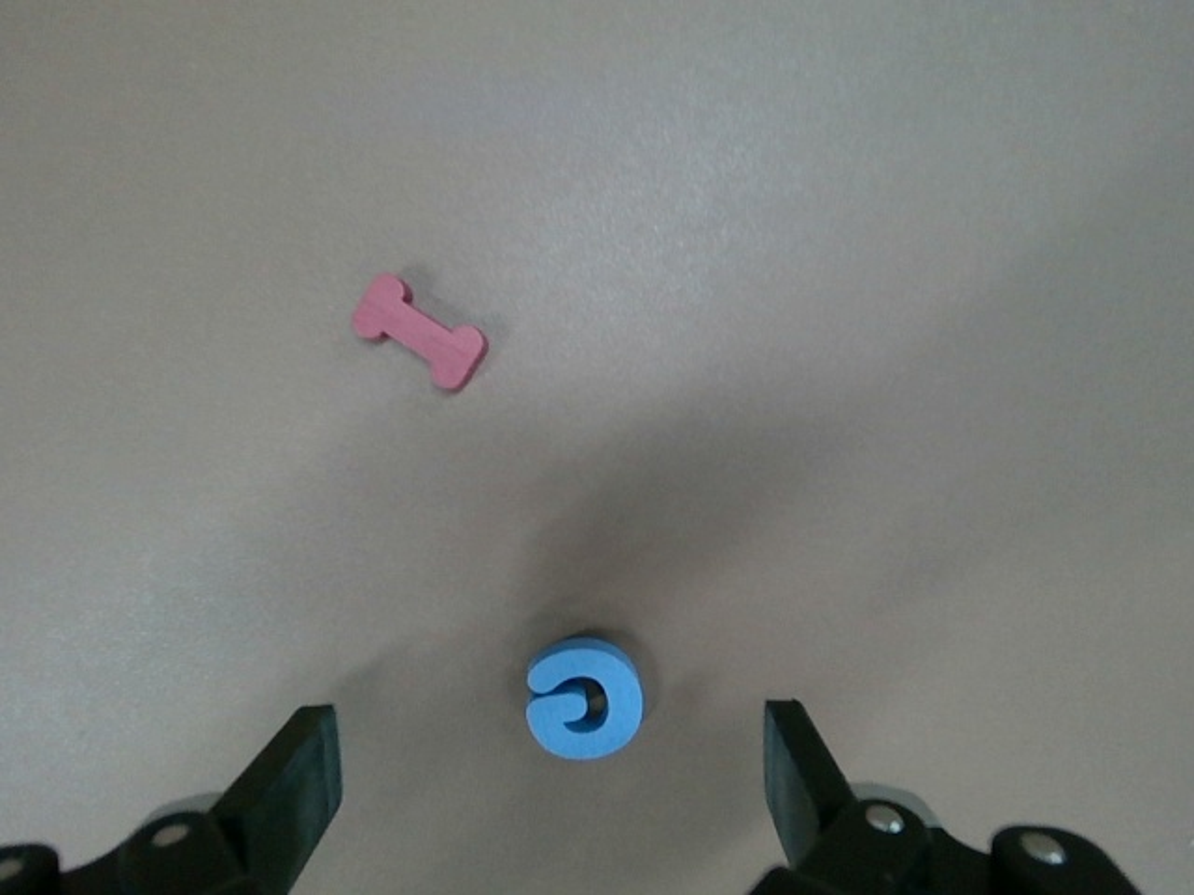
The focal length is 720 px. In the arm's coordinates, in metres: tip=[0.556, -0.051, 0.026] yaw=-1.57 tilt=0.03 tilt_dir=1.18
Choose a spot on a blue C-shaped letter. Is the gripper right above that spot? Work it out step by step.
Blue C-shaped letter: pixel (573, 735)
Going straight down, the gripper lands at: (562, 667)
Gap right in the image ≈ 0.003 m
Gap up in the image ≈ -0.019 m
Image right, in the arm's axes = (cos(yaw), sin(yaw)) = (cos(-1.57), sin(-1.57)) = (0.001, -1.000)
Image up, in the arm's axes = (-sin(yaw), cos(yaw)) = (1.000, 0.001)
Move = gap right × image right + gap up × image up = 0.003 × (0.001, -1.000) + (-0.019) × (1.000, 0.001) = (-0.019, -0.003) m
New position = tip + move = (0.556, -0.051) + (-0.019, -0.003) = (0.537, -0.054) m
Distance to move = √((-0.019)² + (-0.003)²) = 0.019 m
Lined up (within 0.02 m)? 0.019 < 0.02, so yes
